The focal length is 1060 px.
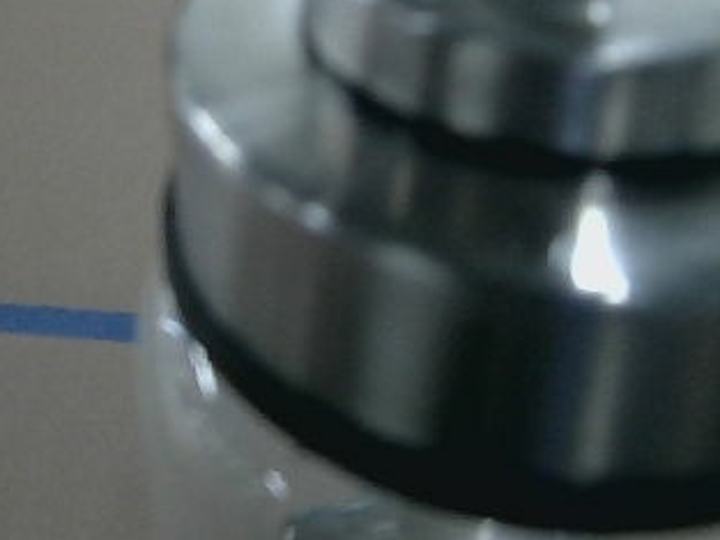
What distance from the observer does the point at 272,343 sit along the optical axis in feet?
0.385

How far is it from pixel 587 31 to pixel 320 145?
0.028 m

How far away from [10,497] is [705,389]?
0.171 metres

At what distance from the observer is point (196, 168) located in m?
0.113

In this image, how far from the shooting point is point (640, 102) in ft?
0.336

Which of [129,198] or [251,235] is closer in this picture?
[251,235]

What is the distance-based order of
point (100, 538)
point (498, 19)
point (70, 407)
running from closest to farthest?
point (498, 19) → point (100, 538) → point (70, 407)

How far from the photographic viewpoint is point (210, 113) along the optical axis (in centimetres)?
11.1

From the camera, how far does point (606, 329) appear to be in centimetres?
10.5

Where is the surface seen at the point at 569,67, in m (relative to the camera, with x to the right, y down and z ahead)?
(0.019, -0.019, 0.099)

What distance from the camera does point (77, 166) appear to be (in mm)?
323

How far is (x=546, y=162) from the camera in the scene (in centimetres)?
10.5

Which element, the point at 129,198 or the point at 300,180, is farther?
the point at 129,198

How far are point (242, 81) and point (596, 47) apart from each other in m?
0.037

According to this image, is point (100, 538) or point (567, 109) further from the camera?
point (100, 538)

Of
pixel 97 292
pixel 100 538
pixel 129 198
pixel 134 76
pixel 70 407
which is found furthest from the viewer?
pixel 134 76

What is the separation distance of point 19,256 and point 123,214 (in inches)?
1.27

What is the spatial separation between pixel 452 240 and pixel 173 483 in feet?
0.508

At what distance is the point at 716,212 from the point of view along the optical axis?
110 mm

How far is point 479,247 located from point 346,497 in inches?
4.38

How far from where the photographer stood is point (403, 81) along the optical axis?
10.4 centimetres

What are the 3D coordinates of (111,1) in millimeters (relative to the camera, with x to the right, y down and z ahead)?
(-96, -104, 399)

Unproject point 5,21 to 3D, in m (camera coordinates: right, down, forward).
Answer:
(-0.132, -0.093, 0.385)
